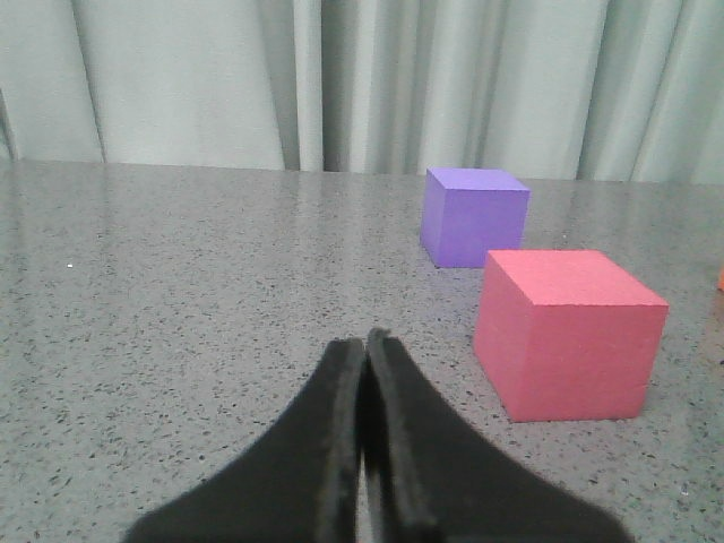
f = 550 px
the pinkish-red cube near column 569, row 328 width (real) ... 8.5 cm.
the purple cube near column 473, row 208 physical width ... 8.1 cm.
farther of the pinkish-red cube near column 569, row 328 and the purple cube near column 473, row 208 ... The purple cube.
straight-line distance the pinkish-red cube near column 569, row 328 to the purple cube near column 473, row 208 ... 16.6 cm.
